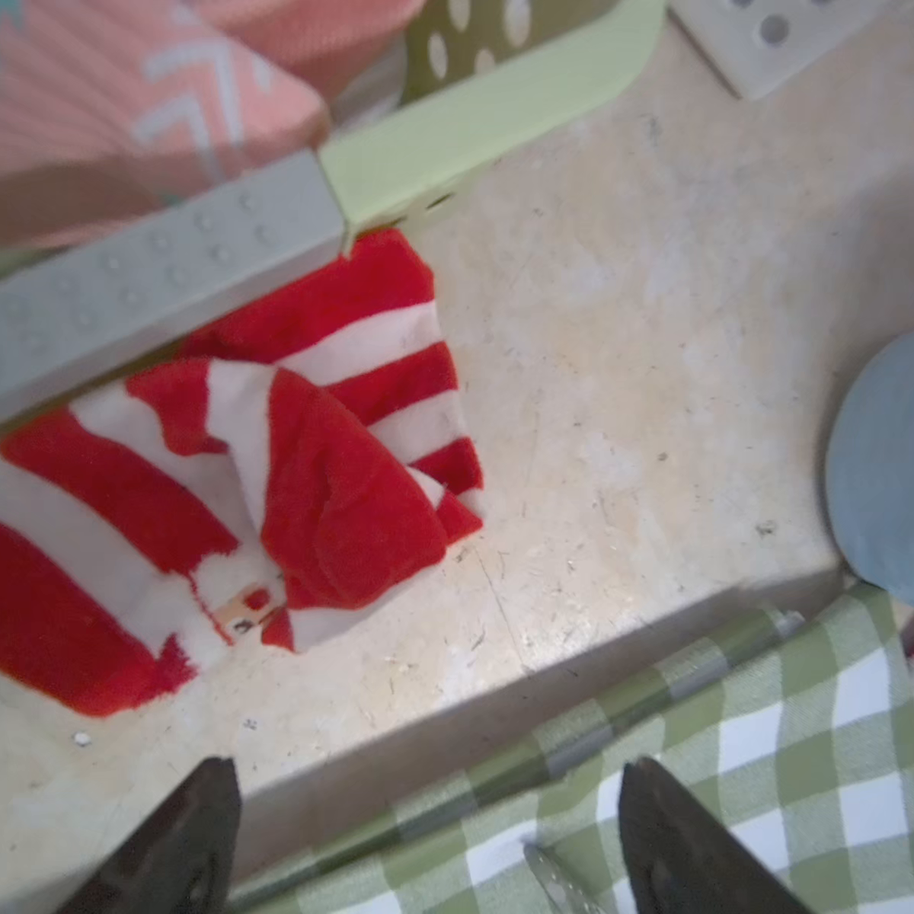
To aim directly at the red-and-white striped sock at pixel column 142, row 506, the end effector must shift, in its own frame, up.
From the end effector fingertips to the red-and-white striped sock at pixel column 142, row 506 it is 8.5 cm.
